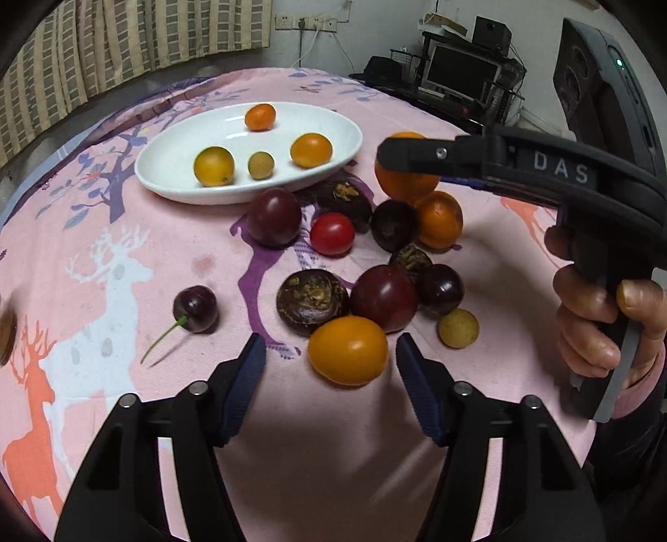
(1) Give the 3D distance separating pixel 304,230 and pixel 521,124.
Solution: approx. 1406 millimeters
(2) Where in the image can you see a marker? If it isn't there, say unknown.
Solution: unknown
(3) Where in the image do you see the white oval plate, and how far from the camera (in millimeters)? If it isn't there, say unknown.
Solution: 179,154, 251 millimeters
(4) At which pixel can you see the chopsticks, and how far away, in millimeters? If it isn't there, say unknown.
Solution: unknown
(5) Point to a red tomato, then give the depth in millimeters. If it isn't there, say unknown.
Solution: 332,233, 168 millimeters
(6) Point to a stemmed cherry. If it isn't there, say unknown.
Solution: 195,309
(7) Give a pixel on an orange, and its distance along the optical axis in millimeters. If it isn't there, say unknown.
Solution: 439,219, 173 millimeters
